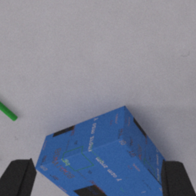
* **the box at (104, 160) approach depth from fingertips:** 5.9 cm
